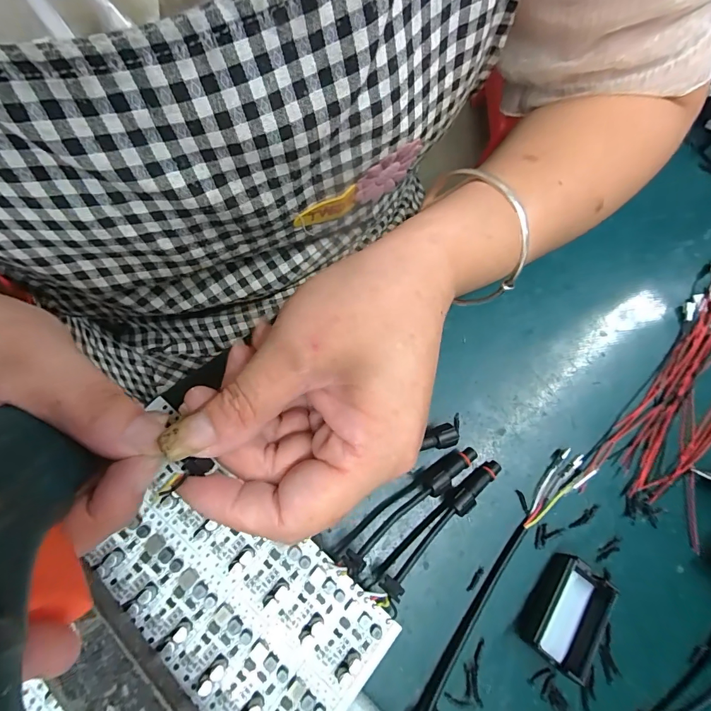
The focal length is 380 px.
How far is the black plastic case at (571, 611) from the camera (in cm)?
20.8
